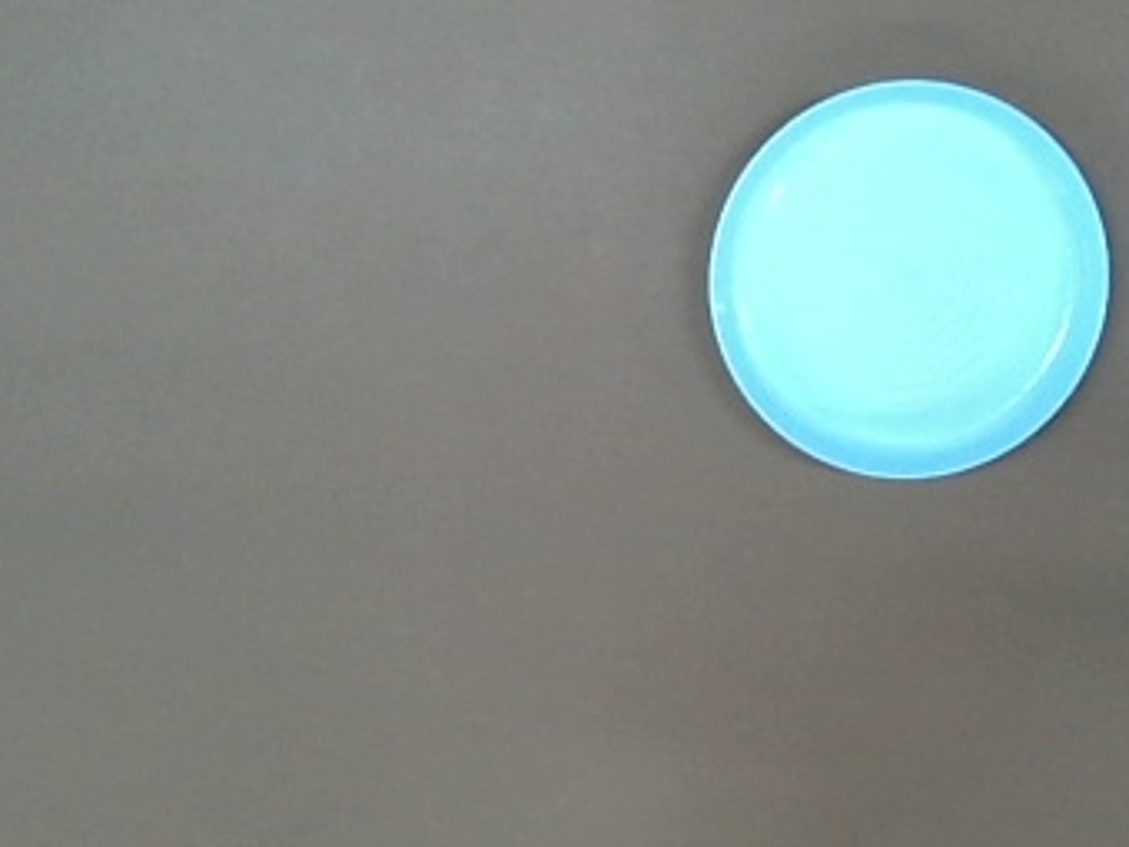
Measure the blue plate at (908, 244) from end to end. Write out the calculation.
Actual size ≈ 18.4 cm
Edges: (909, 81), (909, 476)
Apparent size = 476 - 81 = 395 px
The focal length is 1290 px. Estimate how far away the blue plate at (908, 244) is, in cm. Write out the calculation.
Distance = focal length · actual size / apparent size = 1290 · 18.4 / 395 = 60.1 cm
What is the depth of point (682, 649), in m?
0.66
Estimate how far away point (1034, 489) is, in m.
0.63
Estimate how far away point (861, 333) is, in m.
0.62
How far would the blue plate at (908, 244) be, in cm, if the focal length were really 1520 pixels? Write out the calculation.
Distance = focal length · actual size / apparent size = 1520 · 18.4 / 395 = 70.8 cm
